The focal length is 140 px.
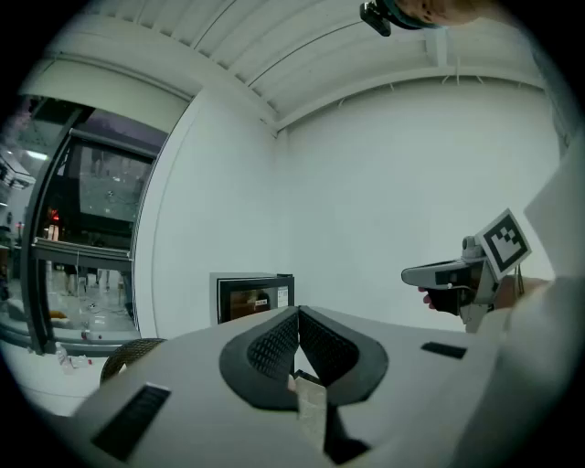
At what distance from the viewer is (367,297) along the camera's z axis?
0.783 meters

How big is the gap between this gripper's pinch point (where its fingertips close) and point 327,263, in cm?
93.0

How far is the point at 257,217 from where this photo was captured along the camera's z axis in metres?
1.184

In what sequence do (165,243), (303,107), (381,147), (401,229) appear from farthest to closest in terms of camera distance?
(303,107), (381,147), (401,229), (165,243)

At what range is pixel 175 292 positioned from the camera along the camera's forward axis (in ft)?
2.017

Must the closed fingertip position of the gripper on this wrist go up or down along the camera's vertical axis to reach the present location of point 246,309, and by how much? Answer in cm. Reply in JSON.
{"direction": "down", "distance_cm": 28.5}

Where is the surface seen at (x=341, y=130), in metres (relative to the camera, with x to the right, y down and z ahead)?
(0.442, -0.974, 1.076)

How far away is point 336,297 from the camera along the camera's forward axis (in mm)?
904

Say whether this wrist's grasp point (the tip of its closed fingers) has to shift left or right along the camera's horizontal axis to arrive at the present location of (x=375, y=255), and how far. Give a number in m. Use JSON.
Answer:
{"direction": "right", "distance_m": 0.511}

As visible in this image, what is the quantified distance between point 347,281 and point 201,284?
38.00 inches

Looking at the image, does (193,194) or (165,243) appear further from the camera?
(193,194)

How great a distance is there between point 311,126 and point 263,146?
57.8 cm

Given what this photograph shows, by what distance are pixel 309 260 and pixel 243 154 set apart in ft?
3.687

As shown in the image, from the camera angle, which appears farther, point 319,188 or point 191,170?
point 319,188

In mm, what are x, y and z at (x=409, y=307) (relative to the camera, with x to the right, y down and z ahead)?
(683, 441, 620)

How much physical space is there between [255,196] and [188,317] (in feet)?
3.475

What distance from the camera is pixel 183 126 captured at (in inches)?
26.91

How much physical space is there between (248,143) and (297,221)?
2.995 feet

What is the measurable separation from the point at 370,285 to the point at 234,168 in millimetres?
1351

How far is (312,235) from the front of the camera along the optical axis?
1109 millimetres

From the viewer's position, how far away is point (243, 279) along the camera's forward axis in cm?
57.6

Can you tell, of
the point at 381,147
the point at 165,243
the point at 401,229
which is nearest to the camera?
the point at 165,243

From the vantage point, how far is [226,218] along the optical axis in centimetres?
95.3

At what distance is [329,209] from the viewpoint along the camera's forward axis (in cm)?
105.1

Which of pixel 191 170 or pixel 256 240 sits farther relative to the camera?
pixel 256 240

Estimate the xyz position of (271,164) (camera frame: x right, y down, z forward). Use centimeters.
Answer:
(-25.5, -76.5, 140.3)

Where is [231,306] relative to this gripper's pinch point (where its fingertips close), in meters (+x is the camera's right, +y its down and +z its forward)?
(-0.276, 0.260, 0.411)
